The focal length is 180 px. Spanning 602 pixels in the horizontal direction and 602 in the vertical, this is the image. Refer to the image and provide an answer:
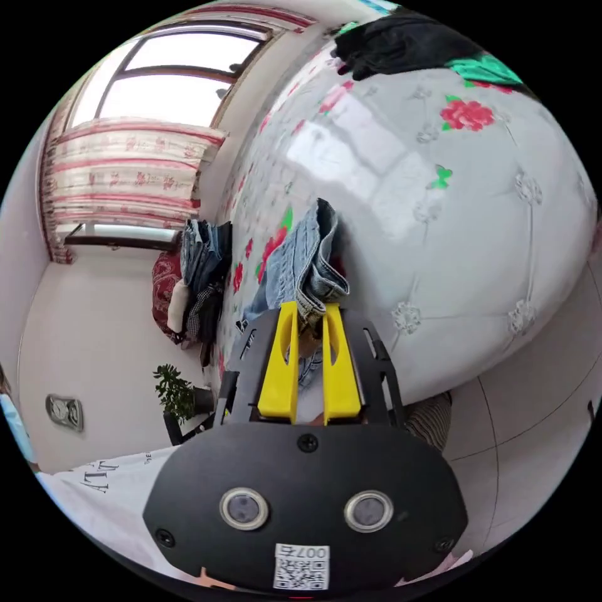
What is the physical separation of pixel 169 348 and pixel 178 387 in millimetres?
849

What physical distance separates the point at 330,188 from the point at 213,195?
221.6 centimetres

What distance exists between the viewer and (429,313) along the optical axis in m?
0.16

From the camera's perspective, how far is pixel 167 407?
105.2cm

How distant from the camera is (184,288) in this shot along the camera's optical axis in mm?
1079

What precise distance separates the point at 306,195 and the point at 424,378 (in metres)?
0.43

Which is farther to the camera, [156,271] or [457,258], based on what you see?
[156,271]

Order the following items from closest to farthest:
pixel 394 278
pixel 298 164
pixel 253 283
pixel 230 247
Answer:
pixel 394 278 → pixel 298 164 → pixel 253 283 → pixel 230 247

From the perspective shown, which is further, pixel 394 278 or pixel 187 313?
pixel 187 313

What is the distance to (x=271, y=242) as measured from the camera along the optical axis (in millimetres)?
525

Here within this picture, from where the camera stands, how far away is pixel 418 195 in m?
0.17

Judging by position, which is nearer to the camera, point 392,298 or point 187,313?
point 392,298

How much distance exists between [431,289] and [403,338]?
0.06m

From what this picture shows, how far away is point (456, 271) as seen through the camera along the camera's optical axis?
5.41 inches

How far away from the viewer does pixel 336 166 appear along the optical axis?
29.8 cm

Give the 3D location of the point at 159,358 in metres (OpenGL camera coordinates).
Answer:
(-1.694, -0.596, -1.621)

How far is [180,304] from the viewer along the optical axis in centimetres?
110.0

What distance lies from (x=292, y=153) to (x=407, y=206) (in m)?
0.54

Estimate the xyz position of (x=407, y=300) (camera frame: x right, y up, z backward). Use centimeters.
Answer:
(12.0, 0.9, -18.3)

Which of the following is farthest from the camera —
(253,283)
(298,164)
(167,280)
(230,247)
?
(167,280)

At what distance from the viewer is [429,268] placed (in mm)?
163

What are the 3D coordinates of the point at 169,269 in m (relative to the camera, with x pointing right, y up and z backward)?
(-1.466, 0.411, -1.584)

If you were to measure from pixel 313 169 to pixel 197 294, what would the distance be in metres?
1.12
